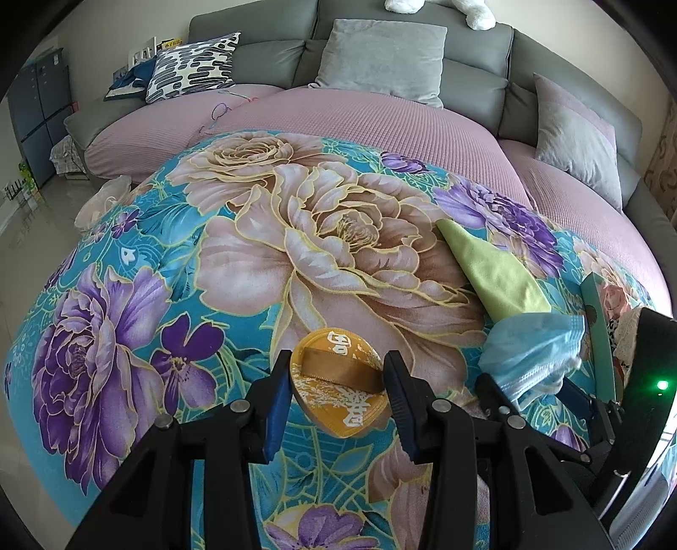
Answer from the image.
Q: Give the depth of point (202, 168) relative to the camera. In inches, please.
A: 11 in
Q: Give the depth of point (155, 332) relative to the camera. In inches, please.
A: 6 in
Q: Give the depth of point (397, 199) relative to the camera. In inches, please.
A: 11 in
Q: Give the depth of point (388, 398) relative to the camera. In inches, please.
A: 4 in
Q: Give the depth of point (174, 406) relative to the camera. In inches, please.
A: 5 in
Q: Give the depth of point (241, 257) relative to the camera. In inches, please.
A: 8 in
